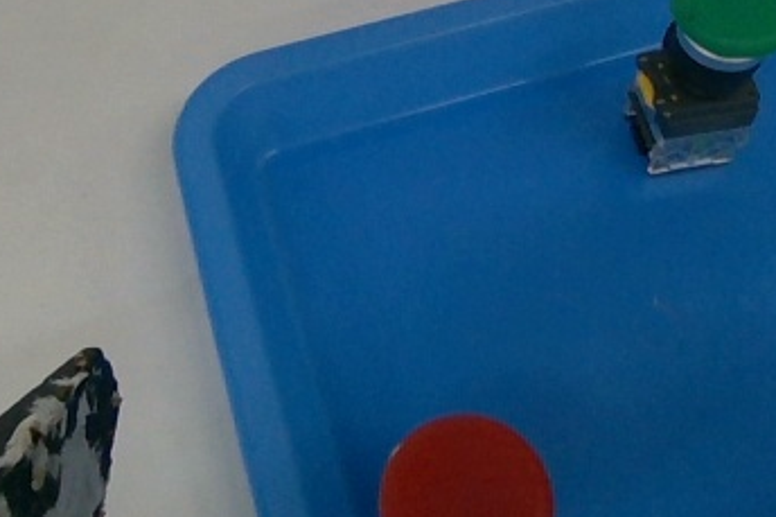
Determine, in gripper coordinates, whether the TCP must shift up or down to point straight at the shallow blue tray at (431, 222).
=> Down.
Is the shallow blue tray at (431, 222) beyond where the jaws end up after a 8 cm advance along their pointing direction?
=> Yes.
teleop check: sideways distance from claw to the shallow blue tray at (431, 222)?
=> Left by 0.4 cm.
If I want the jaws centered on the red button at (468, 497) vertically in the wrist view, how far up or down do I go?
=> Down by 9.0 cm.
